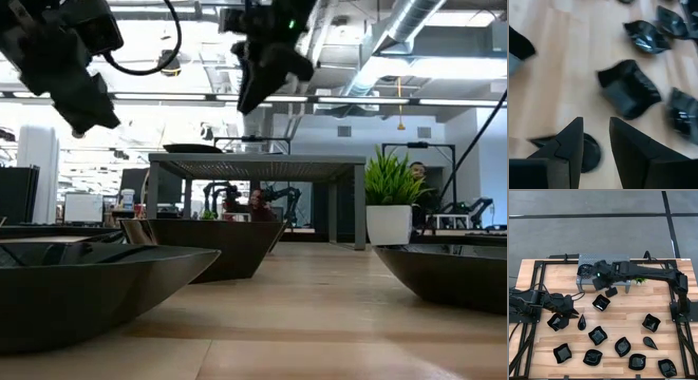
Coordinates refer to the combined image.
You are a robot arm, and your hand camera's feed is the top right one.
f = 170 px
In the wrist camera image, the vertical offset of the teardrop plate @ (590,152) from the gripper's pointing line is 9 centimetres down.
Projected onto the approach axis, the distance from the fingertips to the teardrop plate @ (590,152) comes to 9 centimetres.
